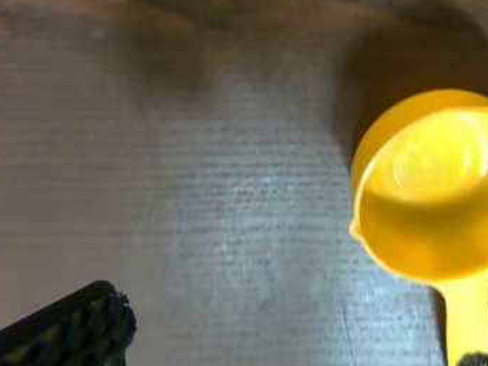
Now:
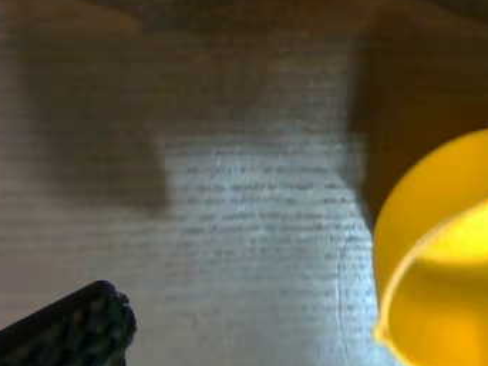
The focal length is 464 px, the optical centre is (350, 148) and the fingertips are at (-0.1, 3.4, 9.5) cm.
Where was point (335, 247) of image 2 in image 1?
[326, 190]
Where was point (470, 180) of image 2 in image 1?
[410, 117]
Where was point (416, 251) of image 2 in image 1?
[375, 160]
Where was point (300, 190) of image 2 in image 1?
[301, 144]
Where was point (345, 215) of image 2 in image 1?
[332, 165]
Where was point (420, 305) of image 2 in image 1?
[389, 229]
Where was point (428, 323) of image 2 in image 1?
[394, 240]
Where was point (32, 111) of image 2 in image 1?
[121, 84]
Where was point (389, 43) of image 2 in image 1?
[360, 39]
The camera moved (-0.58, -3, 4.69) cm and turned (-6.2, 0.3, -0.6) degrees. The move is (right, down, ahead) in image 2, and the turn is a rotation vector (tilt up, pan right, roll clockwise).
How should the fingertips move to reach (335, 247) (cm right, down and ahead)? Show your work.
In image 1: (326, 190)
Lens distortion: small
With the camera's turn undone = (326, 190) rotated by (6.2, -0.3, 0.6) degrees = (323, 139)
Parallax in y = 139 - 247 = -108 px
Pixels from centre = 139 - 148 = -9 px
Depth = (focal length × move down - pixels from centre × move ahead) / parallax = (464 × (-3) - (-9) × 4.69) / (-108) = (-1392 - (-42.21)) / (-108) = -1349.79 / (-108) = 12.5 cm
Right of the camera = (x - centre x) × depth / focal length = (335 - 350) × 12.5 / 464 = -0.4 cm
Down from the camera = (y - centre y) × depth / focal length = (247 - 148) × 12.5 / 464 = 2.7 cm
Offset = (right, down, depth) - fingertips = (-0.4, 2.7, 12.5) - (-0.1, 3.4, 9.5) = (-0.3, -0.7, 3.0) cm
Is that point where the fingertips would close? no
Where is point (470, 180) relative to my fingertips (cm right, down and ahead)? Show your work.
In image 1: (410, 117)
Lens distortion: small
With the camera's turn undone = (410, 117) rotated by (6.2, -0.3, 0.6) degrees = (409, 67)
Parallax in y = 67 - 180 = -113 px
Pixels from centre = 67 - 148 = -81 px
Depth = (focal length × move down - pixels from centre × move ahead) / parallax = (464 × (-3) - (-81) × 4.69) / (-113) = (-1392 - (-379.89)) / (-113) = -1012.11 / (-113) = 9.0 cm
Right of the camera = (x - centre x) × depth / focal length = (470 - 350) × 9.0 / 464 = 2.3 cm
Down from the camera = (y - centre y) × depth / focal length = (180 - 148) × 9.0 / 464 = 0.6 cm
Offset = (right, down, depth) - fingertips = (2.3, 0.6, 9.0) - (-0.1, 3.4, 9.5) = (2.4, -2.8, -0.5) cm
Is that point where the fingertips would close? no
